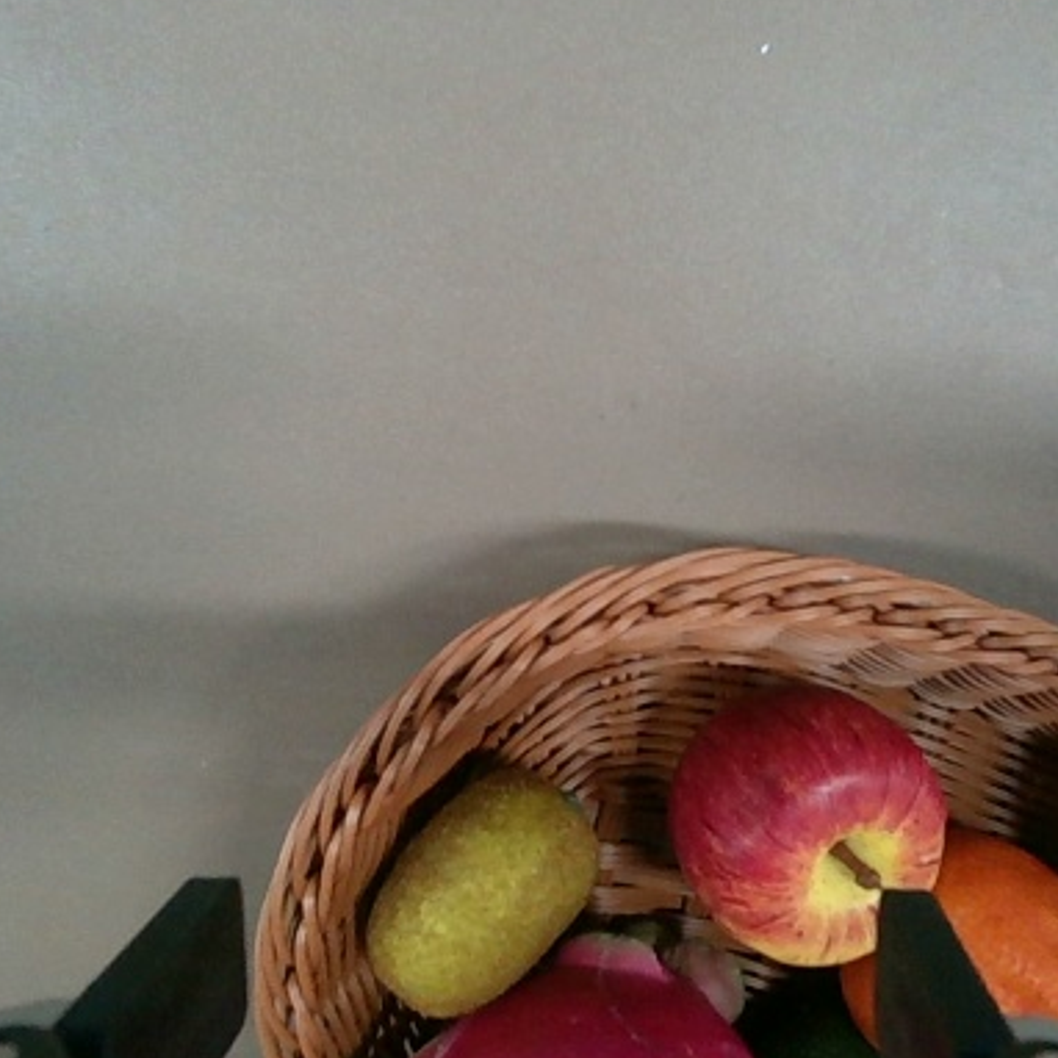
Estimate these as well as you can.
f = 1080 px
If the camera were centred on the apple near (807,823) and should pan to centre the yellow-green fruit near (477,890), which pan direction would be an error, left or right?
(A) right
(B) left
A
If you scanned the image starting at its right edge, which would you reach last, the yellow-green fruit near (477,890) or the apple near (807,823)?
(A) the apple
(B) the yellow-green fruit
B
